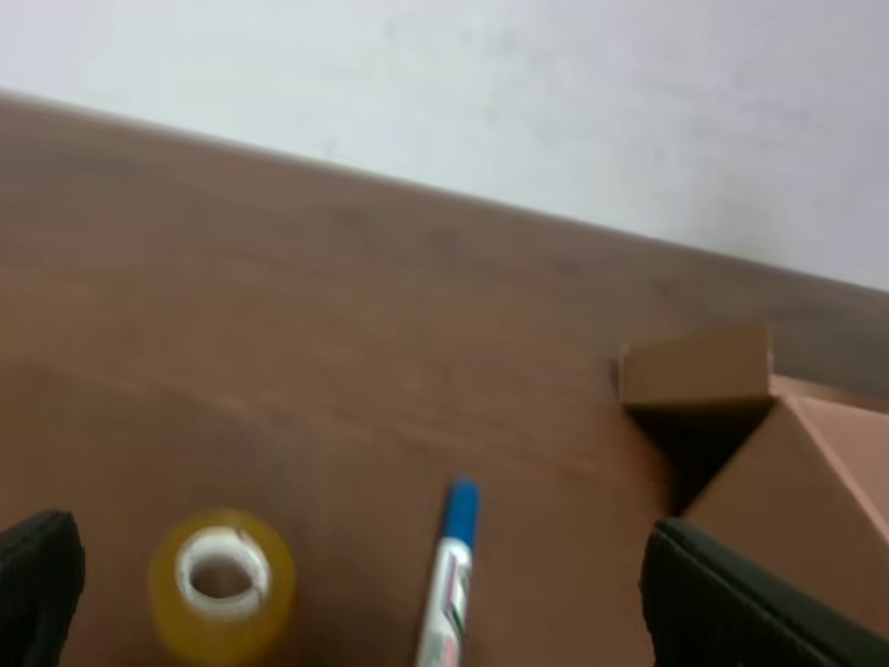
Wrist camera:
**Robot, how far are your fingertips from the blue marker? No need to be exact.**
Approximately 159 millimetres.

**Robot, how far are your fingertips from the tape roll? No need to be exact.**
Approximately 172 millimetres.

